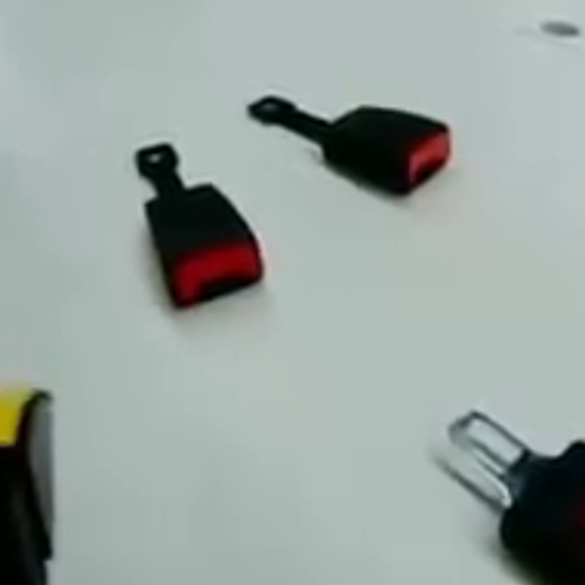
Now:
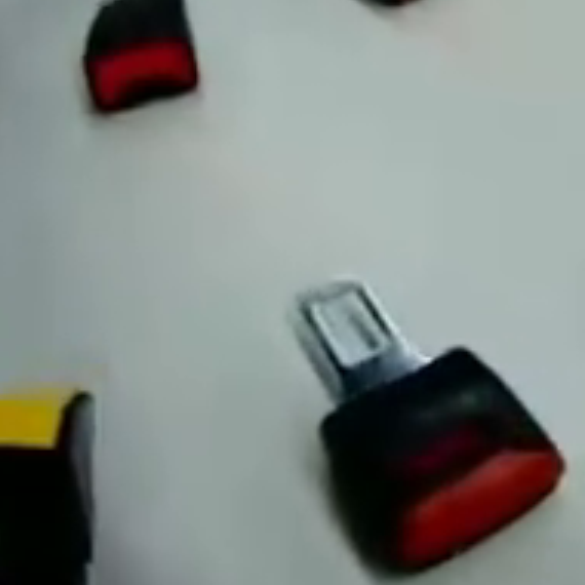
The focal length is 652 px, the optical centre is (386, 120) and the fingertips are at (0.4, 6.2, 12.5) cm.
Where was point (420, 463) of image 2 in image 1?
out of view
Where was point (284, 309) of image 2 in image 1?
[422, 443]
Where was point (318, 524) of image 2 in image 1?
[507, 580]
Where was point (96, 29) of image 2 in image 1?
[157, 233]
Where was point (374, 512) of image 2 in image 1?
[554, 561]
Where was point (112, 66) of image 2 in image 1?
[190, 267]
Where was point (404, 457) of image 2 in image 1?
[576, 513]
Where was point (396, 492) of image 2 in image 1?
[577, 539]
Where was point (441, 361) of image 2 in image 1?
[570, 450]
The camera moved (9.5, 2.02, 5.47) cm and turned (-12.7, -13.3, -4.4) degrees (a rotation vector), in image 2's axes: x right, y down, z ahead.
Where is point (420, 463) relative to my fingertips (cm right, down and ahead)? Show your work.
Match in image 1: out of view, so can't triangulate
Depth by eye ≈ 13.4 cm
Right of the camera ≈ 0.8 cm
Down from the camera ≈ 7.8 cm
Offset = (right, down, depth) − fingertips = (0.8, 7.8, 13.4) − (0.4, 6.2, 12.5) = (0.4, 1.6, 0.9) cm
Is that point where the fingertips would close? maybe
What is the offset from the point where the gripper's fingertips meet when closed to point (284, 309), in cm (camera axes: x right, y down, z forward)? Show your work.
Match in image 1: (422, 443)
Lens distortion: noticeable, but triangulation still works here
Without the rotation = (422, 443) rotated by (12.7, 13.3, 4.4) degrees = (551, 293)
Parallax in x = 551 − 284 = 267 px
Pixels from centre = 551 − 386 = 165 px
Depth = (focal length × move right − pixels from centre × move ahead) / parallax = (652 × 9.5 − 165 × 5.47) / 267 = (6194 − 902.55) / 267 = 5291.45 / 267 = 19.8 cm
Right of the camera ≈ -3.2 cm
Down from the camera ≈ 6.0 cm
Offset = (right, down, depth) − fingertips = (-3.2, 6.0, 19.8) − (0.4, 6.2, 12.5) = (-3.6, -0.2, 7.3) cm
Is that point where the fingertips would close? no
